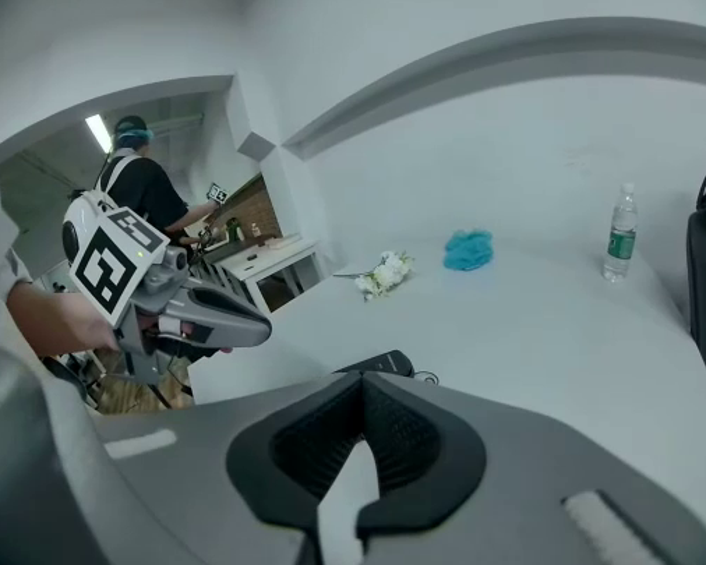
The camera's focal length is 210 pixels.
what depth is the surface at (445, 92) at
About 62.5 centimeters
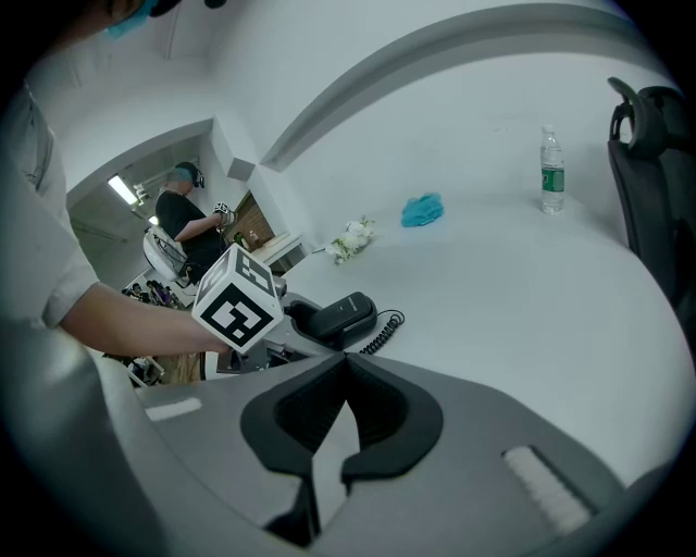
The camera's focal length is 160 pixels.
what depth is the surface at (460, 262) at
About 28.1 centimeters
